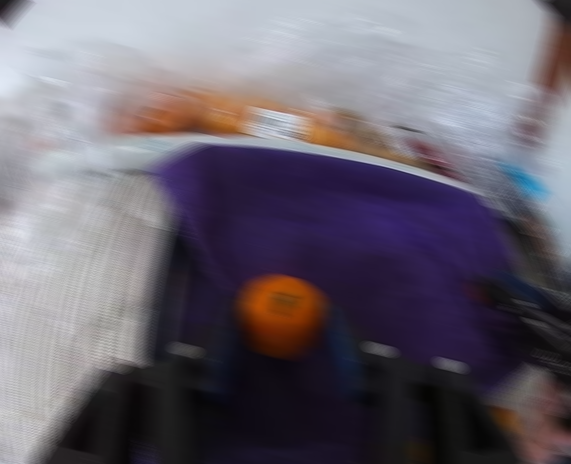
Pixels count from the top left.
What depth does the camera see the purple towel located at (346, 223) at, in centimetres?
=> 19.6 cm.
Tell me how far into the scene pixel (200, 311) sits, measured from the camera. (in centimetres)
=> 12.6 cm.
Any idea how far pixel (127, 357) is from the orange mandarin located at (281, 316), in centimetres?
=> 9.6 cm.
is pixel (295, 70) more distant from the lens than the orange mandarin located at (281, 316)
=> Yes.
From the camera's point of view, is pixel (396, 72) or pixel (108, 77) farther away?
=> Pixel (396, 72).
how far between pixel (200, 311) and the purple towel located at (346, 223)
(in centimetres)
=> 13.1 cm.
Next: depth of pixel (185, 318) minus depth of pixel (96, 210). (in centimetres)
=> -4.3 cm.
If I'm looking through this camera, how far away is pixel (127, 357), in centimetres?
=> 10.4 cm.
